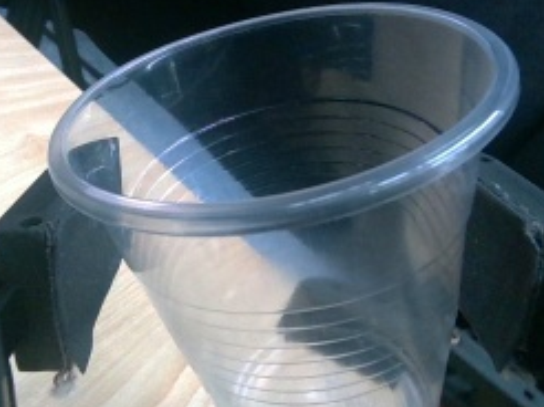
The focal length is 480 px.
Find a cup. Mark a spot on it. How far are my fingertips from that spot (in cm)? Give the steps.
Where the fingertips would meet: pixel (271, 187), depth ~ 11.2 cm
Cup: pixel (297, 129), depth ~ 13.2 cm
Forward = object depth - fingertip depth = 13.2 - 11.2 = 2.0 cm
Right of the fingertips ~ 0.9 cm
Down from the fingertips ~ -1.5 cm
Distance = sqrt(forward**2 + right**2 + down**2) = sqrt(2.0**2 + 0.9**2 + (-1.5)**2) = 2.7 cm
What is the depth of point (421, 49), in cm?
9.5
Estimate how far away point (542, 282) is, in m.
0.070
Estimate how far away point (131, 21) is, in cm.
130.6
